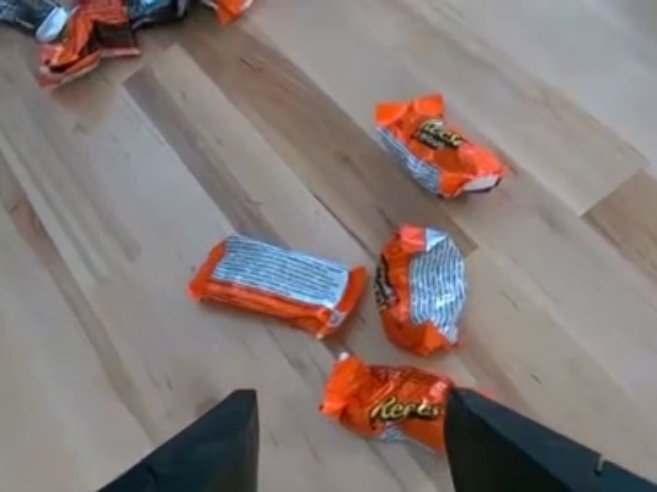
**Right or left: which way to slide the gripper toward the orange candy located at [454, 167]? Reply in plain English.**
In this image, the orange candy located at [454, 167] sits on the gripper's right.

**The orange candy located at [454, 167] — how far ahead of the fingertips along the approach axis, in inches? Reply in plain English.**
Looking down the gripper's axis, the fingertips are behind the orange candy located at [454, 167] by 6.9in.

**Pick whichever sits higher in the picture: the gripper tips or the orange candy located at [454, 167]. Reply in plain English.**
In the picture, the orange candy located at [454, 167] appears higher than the gripper tips.

